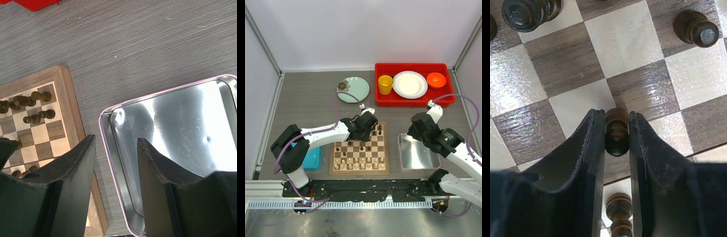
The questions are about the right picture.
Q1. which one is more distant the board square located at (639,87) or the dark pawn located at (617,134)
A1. The board square

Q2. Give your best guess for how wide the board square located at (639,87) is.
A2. Approx. 0.030 meters

